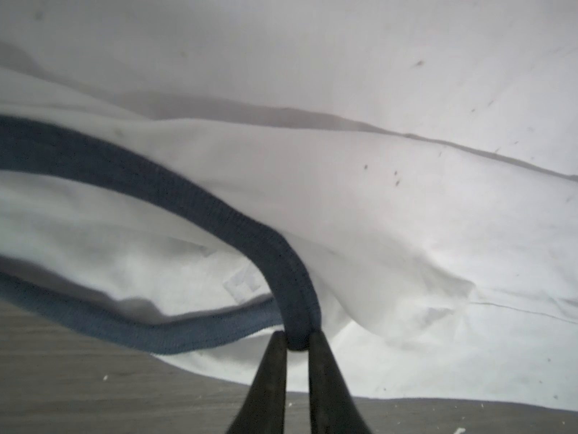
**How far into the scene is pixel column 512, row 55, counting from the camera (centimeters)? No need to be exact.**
13 centimetres.

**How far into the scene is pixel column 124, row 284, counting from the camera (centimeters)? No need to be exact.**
12 centimetres.

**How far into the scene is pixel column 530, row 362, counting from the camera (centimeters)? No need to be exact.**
19 centimetres.

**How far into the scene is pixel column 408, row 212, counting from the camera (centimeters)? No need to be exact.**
13 centimetres.

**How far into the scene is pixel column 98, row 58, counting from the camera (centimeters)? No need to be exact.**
9 centimetres.

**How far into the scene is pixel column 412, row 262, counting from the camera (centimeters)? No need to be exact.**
14 centimetres.

